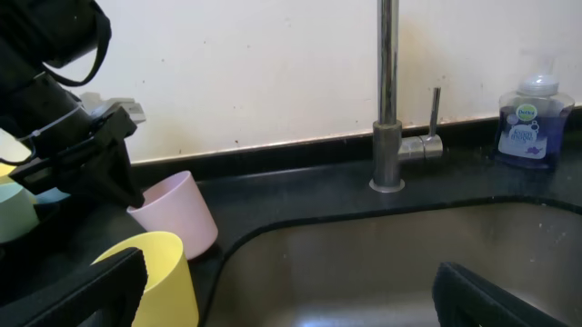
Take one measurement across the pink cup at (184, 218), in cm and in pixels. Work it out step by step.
Real size: about 10.0 cm
Edge pixels: (152, 186), (211, 245)
Size in pixels = sqrt((211 - 152)^2 + (245 - 186)^2) = 83 px
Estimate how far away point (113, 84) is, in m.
0.478
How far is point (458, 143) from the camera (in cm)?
50.0
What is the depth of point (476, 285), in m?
0.078
